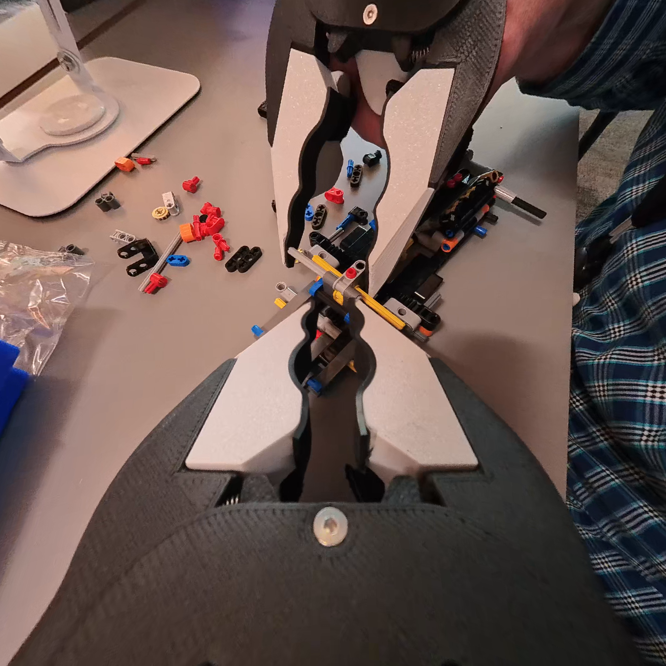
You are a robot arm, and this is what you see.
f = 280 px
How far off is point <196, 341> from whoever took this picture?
7.2 in
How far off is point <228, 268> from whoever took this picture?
7.9 in
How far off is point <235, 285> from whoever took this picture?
7.9 in
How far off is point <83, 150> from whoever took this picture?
10.5 in
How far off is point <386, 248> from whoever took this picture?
5.6 in
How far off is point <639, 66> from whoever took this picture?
7.1 in
